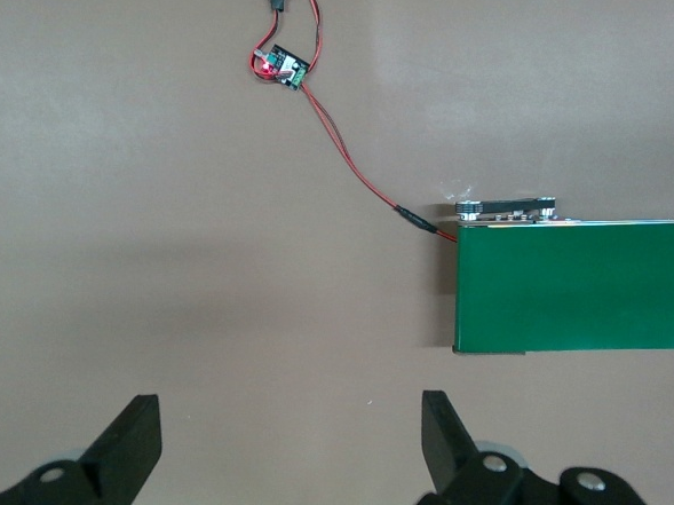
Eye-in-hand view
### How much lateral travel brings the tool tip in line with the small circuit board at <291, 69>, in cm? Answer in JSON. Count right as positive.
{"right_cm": -2.7}

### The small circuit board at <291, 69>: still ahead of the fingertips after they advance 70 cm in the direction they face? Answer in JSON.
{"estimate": false}

